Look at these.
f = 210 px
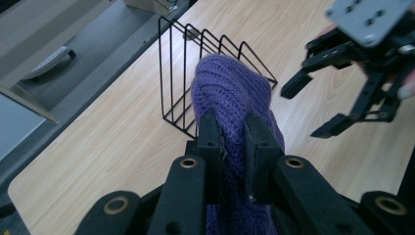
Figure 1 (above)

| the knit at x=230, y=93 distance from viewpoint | 110 mm |
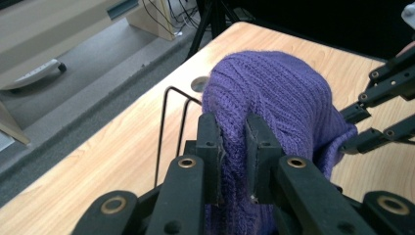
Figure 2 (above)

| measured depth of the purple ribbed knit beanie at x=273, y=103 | 116 mm |
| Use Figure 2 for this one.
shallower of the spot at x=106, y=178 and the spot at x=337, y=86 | the spot at x=106, y=178 |
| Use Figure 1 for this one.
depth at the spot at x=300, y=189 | 58 mm |
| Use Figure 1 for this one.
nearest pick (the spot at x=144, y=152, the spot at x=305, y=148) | the spot at x=305, y=148 |
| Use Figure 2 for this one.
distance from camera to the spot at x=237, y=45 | 521 mm |
